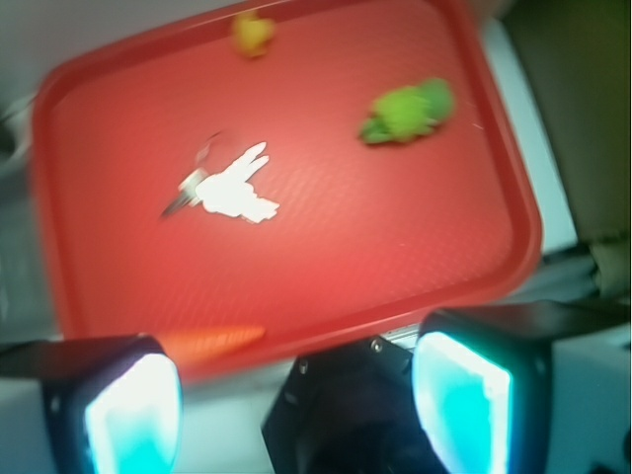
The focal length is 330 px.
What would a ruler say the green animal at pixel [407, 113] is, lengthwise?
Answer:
7.7cm
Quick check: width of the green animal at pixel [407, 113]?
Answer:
4.1cm
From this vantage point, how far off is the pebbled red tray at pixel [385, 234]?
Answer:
27.5cm
